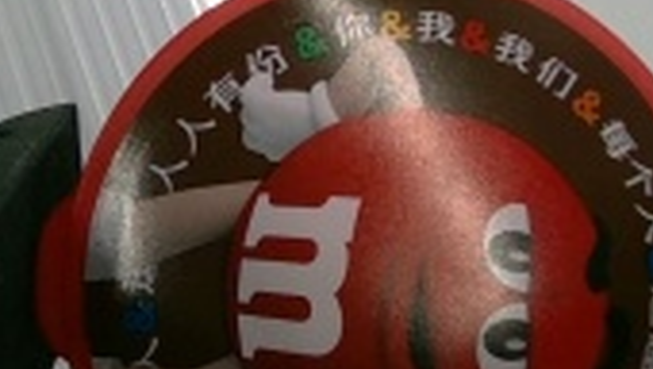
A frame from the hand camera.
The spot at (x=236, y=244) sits 0.069 metres from the camera.
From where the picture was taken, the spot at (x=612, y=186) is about 0.071 metres away.
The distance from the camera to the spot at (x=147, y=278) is 0.070 metres.
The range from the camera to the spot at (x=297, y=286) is 0.069 metres.
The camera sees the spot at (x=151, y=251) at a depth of 0.069 metres.
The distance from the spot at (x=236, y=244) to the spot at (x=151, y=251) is 0.007 metres.
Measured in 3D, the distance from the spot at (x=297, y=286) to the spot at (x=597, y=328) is 0.025 metres.
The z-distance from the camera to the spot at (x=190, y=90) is 0.068 metres.
